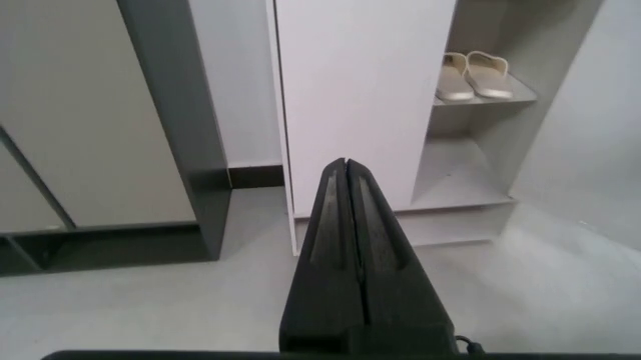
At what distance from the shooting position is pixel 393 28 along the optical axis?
426 millimetres

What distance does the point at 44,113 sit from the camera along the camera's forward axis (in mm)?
461

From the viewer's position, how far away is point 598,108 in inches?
19.60

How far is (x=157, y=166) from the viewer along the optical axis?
1.758 feet

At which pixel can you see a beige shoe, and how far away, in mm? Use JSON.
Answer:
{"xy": [479, 74], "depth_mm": 609}

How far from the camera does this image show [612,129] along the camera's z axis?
500 millimetres

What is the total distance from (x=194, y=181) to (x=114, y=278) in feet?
0.96

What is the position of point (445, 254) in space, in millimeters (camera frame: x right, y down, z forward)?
(281, 157, 733)

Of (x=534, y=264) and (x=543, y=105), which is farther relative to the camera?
(x=534, y=264)

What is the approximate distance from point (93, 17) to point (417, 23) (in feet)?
1.31

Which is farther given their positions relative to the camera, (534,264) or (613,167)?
(534,264)

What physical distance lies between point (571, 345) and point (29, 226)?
1015mm

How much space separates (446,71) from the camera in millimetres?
623

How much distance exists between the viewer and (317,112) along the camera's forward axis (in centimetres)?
50.3

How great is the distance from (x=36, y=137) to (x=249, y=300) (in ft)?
1.45

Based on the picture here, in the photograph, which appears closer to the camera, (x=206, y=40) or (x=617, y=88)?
(x=617, y=88)

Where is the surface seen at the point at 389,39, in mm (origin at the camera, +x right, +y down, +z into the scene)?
(92, -194, 435)

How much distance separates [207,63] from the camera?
2.253 ft
